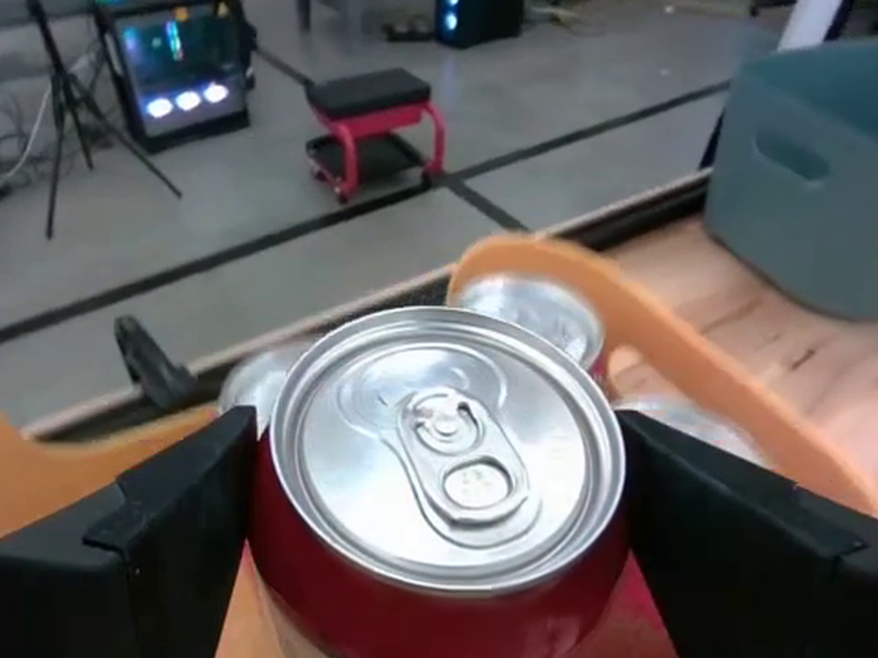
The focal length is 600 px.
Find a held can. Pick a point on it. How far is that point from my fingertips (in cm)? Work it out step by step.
Where the fingertips would meet: at (434, 439), depth ≈ 11.0 cm
Held can: at (440, 466), depth ≈ 8.6 cm
Ahead = object depth − fingertip depth = 8.6 − 11.0 = -2.4 cm
Right of the fingertips ≈ -0.1 cm
Down from the fingertips ≈ 0.0 cm
Total distance = √(ahead² + right² + down²) = √((-2.4)² + (-0.1)² + 0.0²) = 2.4 cm
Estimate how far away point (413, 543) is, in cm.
7.9
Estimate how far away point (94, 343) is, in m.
1.733
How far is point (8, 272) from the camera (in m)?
2.001
